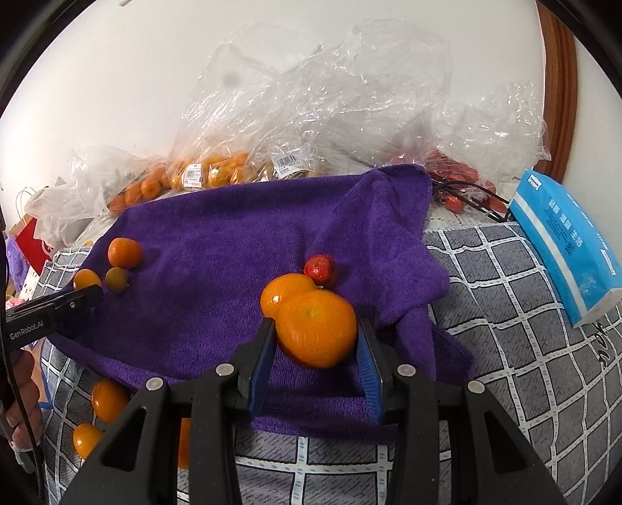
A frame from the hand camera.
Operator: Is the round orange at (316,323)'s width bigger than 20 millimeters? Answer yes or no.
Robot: yes
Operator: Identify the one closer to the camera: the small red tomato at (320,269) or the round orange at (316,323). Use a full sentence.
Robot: Between the round orange at (316,323) and the small red tomato at (320,269), the nearer to the camera turns out to be the round orange.
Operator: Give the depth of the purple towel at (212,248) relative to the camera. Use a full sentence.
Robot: In this image, the depth of the purple towel at (212,248) is roughly 218 millimeters.
